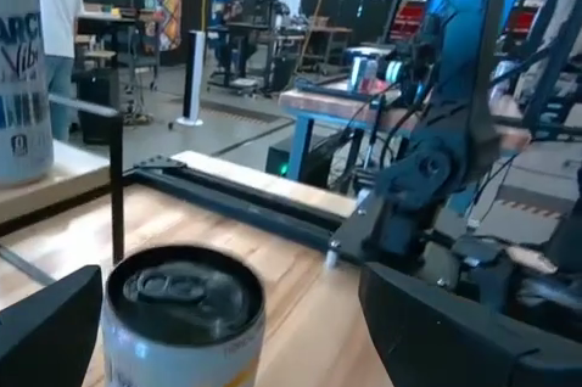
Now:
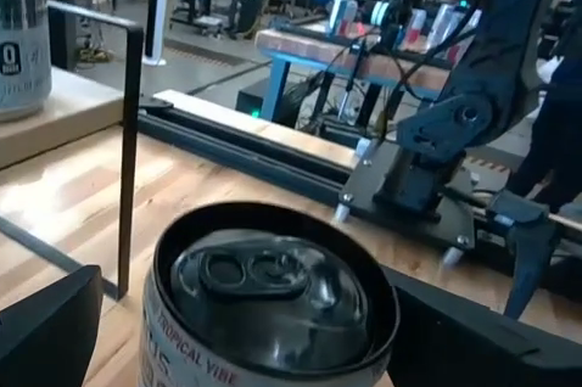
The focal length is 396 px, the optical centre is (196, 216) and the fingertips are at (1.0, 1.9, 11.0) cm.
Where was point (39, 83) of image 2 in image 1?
[42, 159]
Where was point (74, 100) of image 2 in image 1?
[71, 169]
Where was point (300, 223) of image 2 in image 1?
[213, 258]
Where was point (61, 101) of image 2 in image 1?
[61, 170]
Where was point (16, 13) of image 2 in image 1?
[25, 114]
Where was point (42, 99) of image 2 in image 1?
[45, 169]
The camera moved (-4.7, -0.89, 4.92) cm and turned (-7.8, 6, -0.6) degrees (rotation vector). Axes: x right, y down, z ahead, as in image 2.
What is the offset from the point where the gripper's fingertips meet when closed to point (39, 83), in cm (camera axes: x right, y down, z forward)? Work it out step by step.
Same point in image 1: (42, 159)
Lens distortion: small
With the camera's turn undone = (42, 159) rotated by (7.8, -6, 0.6) degrees = (-13, 96)
Parallax in x = -13 - 39 = -52 px
Pixels from centre = -13 - 196 = -209 px
Depth = (focal length * move right - pixels from centre * move ahead) / parallax = (396 * (-4.7) - (-209) * 4.92) / (-52) = (-1861.2 - (-1028.28)) / (-52) = -832.92 / (-52) = 16.0 cm
Right of the camera = (x - centre x) * depth / focal length = (39 - 196) * 16.0 / 396 = -6.3 cm
Down from the camera = (y - centre y) * depth / focal length = (83 - 216) * 16.0 / 396 = -5.4 cm
From the fingertips = (right, down, depth) - fingertips = (-6.3, -5.4, 16.0) - (1.0, 1.9, 11.0) = (-7.3, -7.3, 5.0) cm
Is that point where the fingertips would close? no
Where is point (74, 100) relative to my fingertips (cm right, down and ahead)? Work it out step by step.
Same point in image 1: (71, 169)
Lens distortion: small
With the camera's turn undone = (71, 169) rotated by (7.8, -6, 0.6) degrees = (20, 108)
Parallax in x = 20 - 74 = -54 px
Pixels from centre = 20 - 196 = -176 px
Depth = (focal length * move right - pixels from centre * move ahead) / parallax = (396 * (-4.7) - (-176) * 4.92) / (-54) = (-1861.2 - (-865.92)) / (-54) = -995.28 / (-54) = 18.4 cm
Right of the camera = (x - centre x) * depth / focal length = (74 - 196) * 18.4 / 396 = -5.7 cm
Down from the camera = (y - centre y) * depth / focal length = (100 - 216) * 18.4 / 396 = -5.4 cm
From the fingertips = (right, down, depth) - fingertips = (-5.7, -5.4, 18.4) - (1.0, 1.9, 11.0) = (-6.7, -7.3, 7.4) cm
Is that point where the fingertips would close? no
